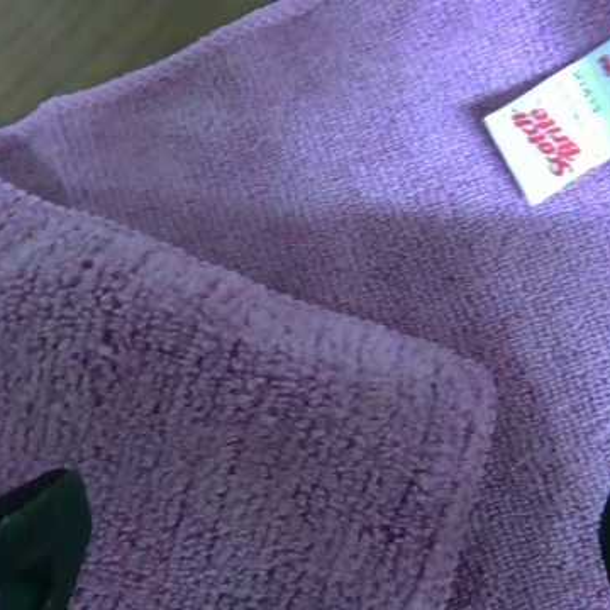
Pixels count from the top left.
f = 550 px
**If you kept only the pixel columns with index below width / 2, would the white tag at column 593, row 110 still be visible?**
No.

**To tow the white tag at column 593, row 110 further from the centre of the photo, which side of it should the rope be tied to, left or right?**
Right.

